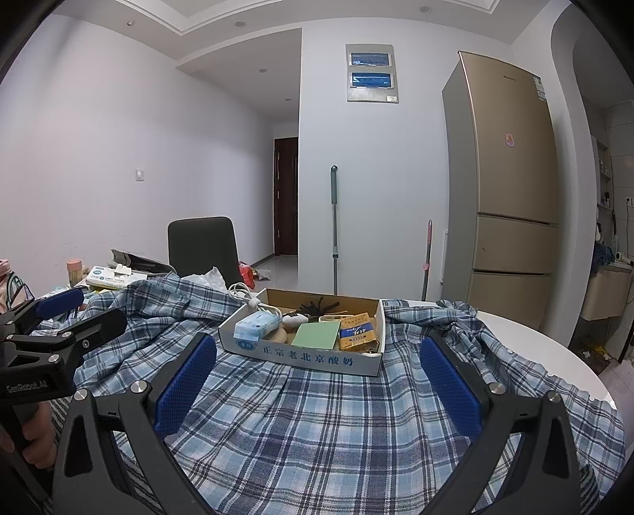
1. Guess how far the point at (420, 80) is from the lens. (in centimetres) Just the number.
113.8
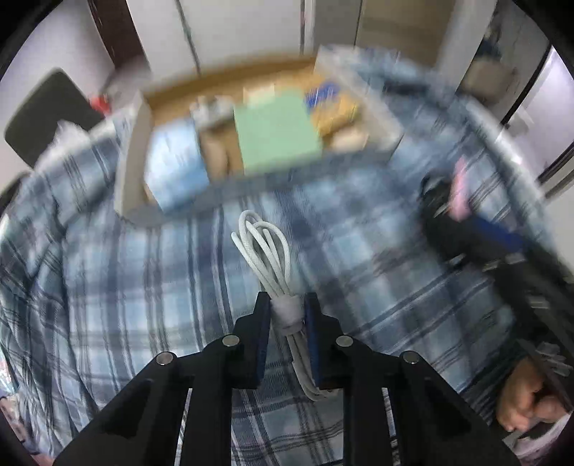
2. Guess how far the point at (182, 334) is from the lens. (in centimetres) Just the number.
14.2
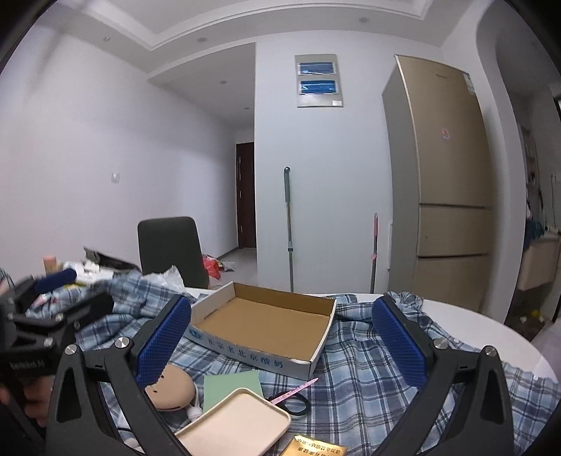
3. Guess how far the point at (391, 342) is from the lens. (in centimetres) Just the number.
8.0
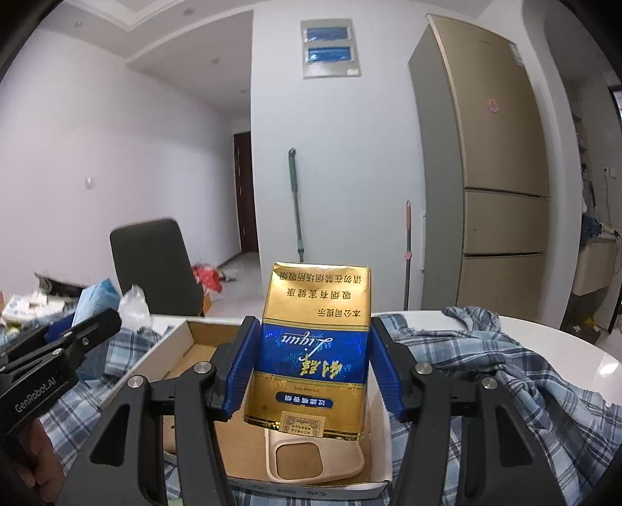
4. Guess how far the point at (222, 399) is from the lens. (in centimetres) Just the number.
6.3
